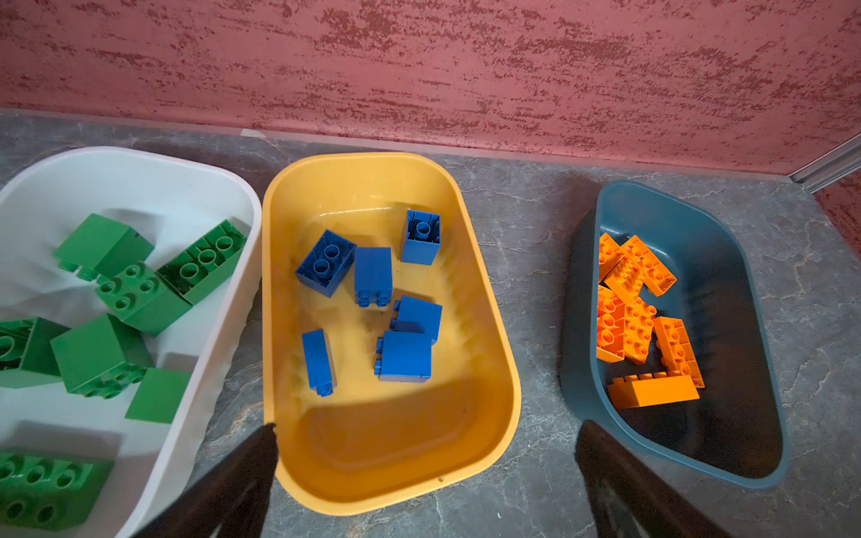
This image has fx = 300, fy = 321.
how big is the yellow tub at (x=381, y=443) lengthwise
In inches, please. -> 9.6 inches.
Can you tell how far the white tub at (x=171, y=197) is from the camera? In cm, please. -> 26.3 centimetres.
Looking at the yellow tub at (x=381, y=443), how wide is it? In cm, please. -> 16.3 centimetres.
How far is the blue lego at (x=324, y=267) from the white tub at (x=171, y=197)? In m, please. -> 0.141 metres.
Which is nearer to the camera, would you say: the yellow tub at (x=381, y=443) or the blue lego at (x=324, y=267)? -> The yellow tub.
